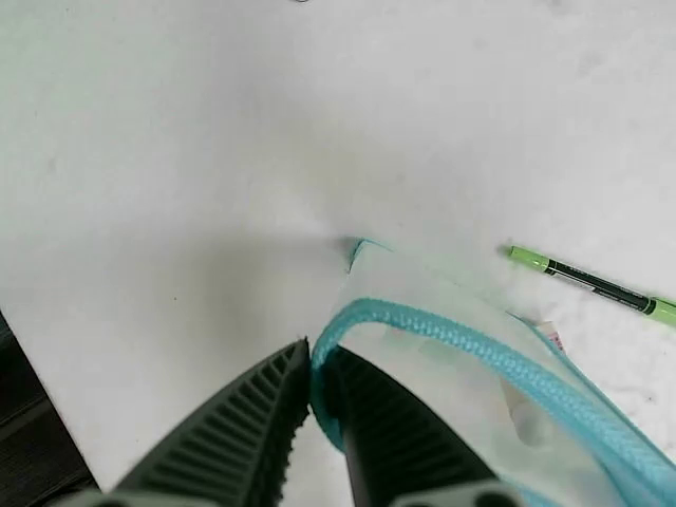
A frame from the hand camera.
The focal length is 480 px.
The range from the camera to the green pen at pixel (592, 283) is 12.1 in.
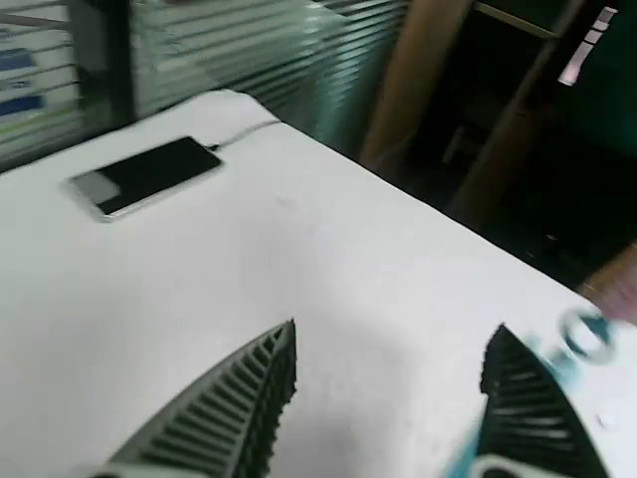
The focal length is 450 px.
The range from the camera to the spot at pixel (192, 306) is 16.4 in.
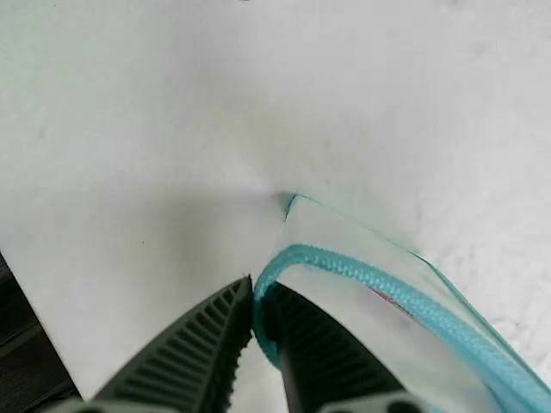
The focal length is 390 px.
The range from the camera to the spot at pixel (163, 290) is 11.7 in.
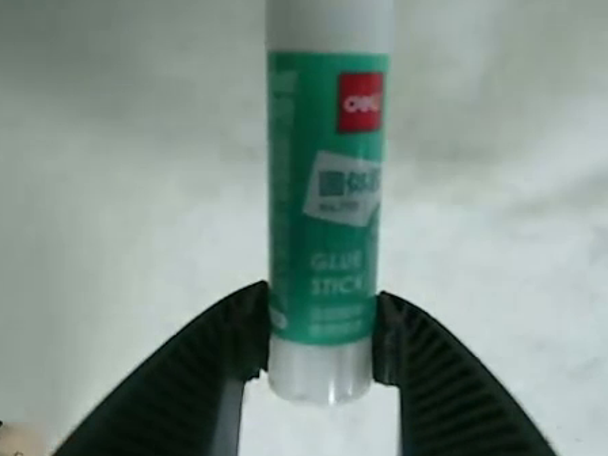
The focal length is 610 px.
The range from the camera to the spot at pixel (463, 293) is 6.0 in.
